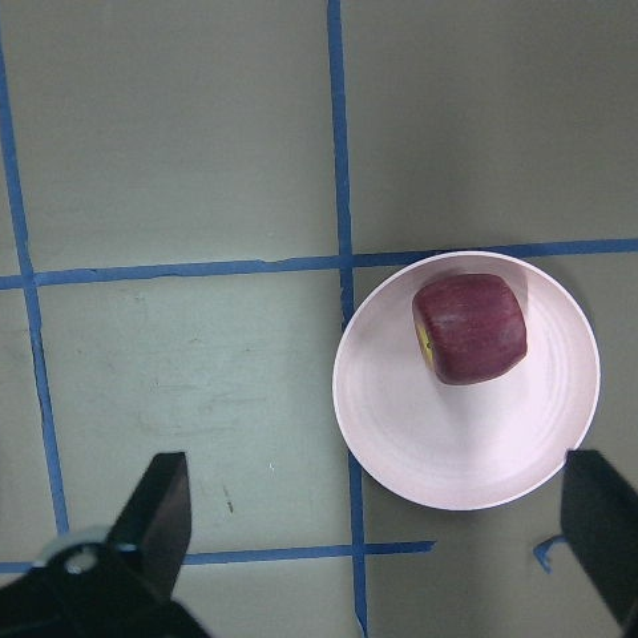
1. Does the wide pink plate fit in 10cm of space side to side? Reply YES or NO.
NO.
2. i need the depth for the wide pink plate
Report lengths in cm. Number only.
48.6
